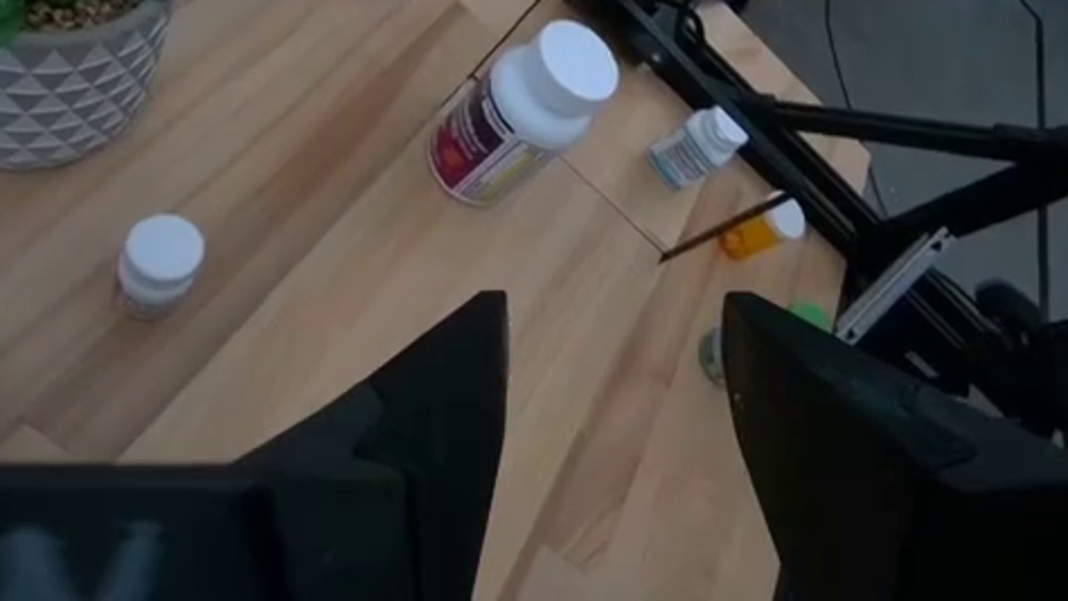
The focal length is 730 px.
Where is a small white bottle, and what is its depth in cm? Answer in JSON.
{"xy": [695, 151], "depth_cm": 63.8}
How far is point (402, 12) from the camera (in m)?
0.577
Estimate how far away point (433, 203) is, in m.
0.468
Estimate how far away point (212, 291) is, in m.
0.415
